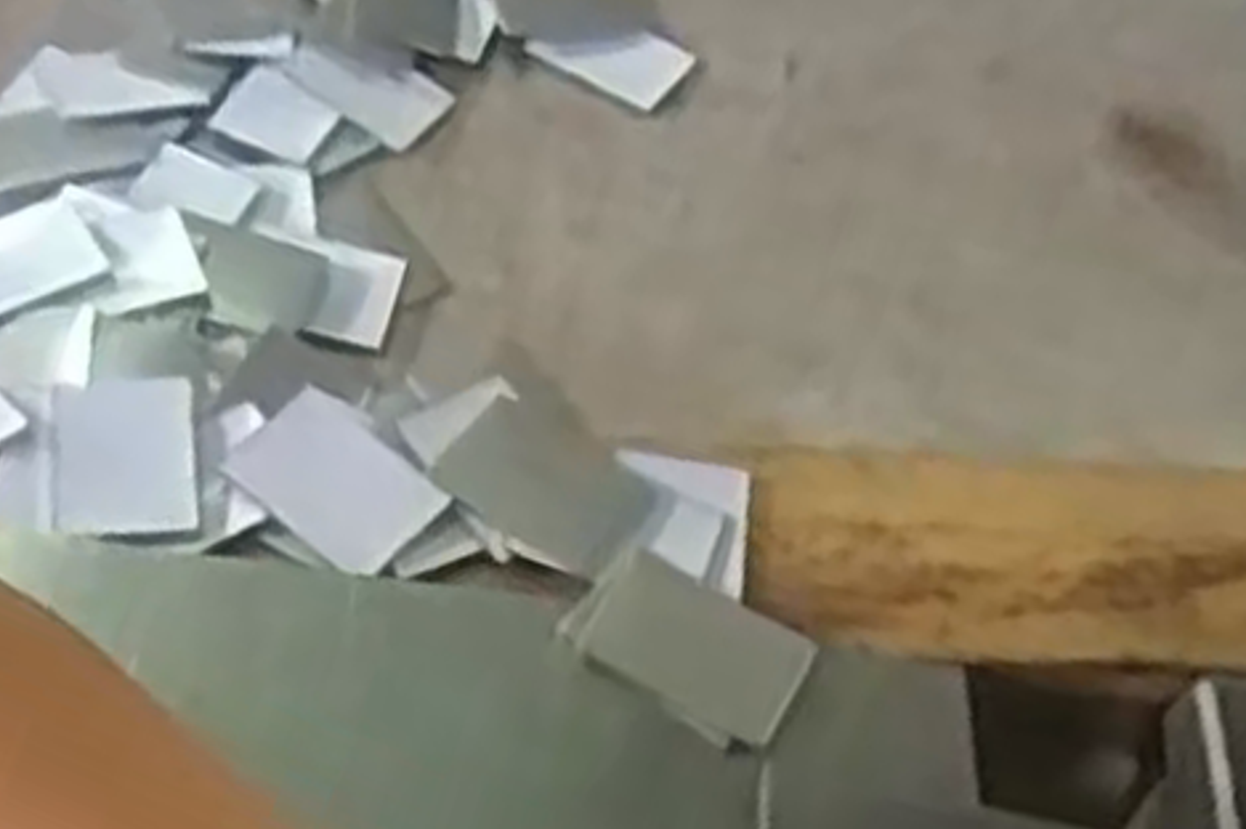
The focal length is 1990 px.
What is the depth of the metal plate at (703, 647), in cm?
46.8
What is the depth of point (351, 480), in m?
0.484
